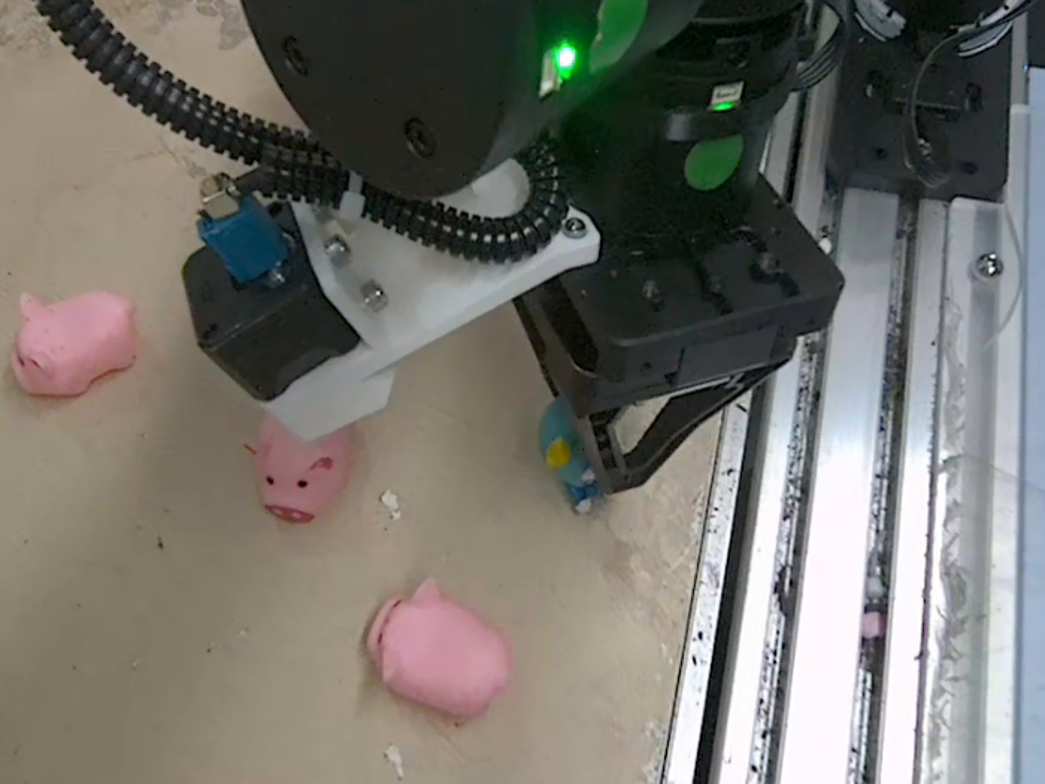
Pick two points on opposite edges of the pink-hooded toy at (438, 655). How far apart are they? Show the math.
Real span ≈ 4.4 cm
Endpoints: (380, 611), (495, 698)
Apparent span = √((495 − 380)² + (698 − 611)²) = 144 px
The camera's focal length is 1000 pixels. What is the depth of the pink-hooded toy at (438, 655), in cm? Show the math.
Distance from the camera = focal length × real span ÷ apparent span = 1000 × 4.4 ÷ 144 = 30.6 cm
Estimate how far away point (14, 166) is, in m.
0.439
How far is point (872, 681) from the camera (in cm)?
33.1
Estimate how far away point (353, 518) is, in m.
0.357
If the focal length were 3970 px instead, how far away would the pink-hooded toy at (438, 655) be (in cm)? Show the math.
Distance from the camera = focal length × real span ÷ apparent span = 3970 × 4.4 ÷ 144 = 121.3 cm
